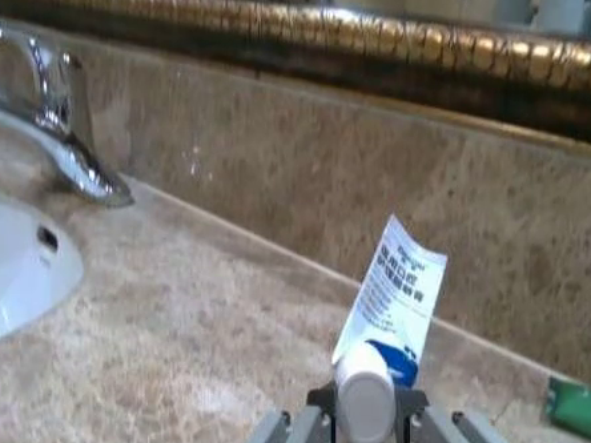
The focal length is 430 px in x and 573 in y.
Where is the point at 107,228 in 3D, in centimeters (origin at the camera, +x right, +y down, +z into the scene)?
(-19.1, 0.6, 46.6)

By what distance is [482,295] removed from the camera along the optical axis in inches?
13.07

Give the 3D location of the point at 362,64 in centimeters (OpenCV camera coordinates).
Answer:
(5.7, -9.9, 36.9)

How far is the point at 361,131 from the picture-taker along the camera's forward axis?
0.38 meters

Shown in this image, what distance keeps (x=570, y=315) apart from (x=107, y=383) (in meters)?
0.31

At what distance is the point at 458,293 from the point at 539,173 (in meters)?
0.10

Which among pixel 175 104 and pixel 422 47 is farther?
pixel 175 104

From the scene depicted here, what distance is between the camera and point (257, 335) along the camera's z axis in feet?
1.05

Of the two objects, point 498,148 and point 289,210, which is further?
point 289,210

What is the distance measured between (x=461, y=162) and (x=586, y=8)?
0.70 meters

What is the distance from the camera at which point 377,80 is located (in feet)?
1.20

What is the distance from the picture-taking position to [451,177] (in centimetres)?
33.6

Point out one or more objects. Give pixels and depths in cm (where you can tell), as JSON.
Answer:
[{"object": "tap", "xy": [57, 147], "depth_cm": 51.0}, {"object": "tube", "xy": [390, 310]}]

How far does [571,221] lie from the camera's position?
284mm

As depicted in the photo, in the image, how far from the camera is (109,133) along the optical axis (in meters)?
0.62

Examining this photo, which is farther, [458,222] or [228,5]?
[228,5]

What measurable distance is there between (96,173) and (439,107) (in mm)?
387

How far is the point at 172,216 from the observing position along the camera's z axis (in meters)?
0.51
